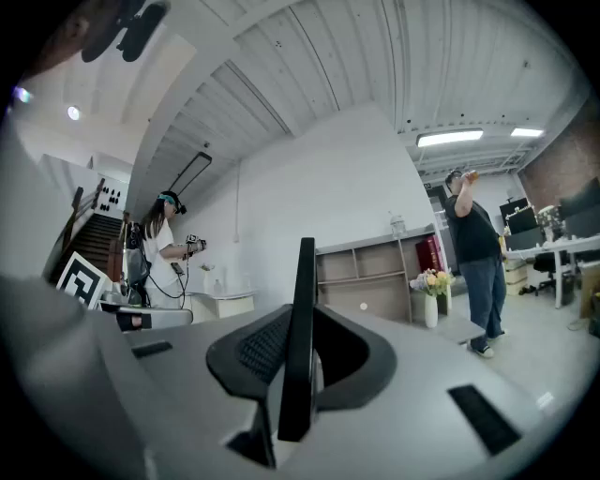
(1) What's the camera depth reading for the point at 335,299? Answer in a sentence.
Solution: The point at 335,299 appears at a camera distance of 1.1 m.
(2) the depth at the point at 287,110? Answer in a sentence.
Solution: Seen from the camera, the point at 287,110 lies at a depth of 1.2 m.
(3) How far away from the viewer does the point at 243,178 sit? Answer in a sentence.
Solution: Along the camera's viewing axis, the point at 243,178 is 2.0 m out.
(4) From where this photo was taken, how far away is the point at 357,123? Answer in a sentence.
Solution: In this image, the depth of the point at 357,123 is roughly 1.2 m.
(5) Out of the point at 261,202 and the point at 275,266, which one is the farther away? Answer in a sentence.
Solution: Of the two, the point at 261,202 and the point at 275,266, the farther is the point at 261,202.
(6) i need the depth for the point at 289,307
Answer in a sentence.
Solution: The picture puts the point at 289,307 at a depth of 0.1 m.
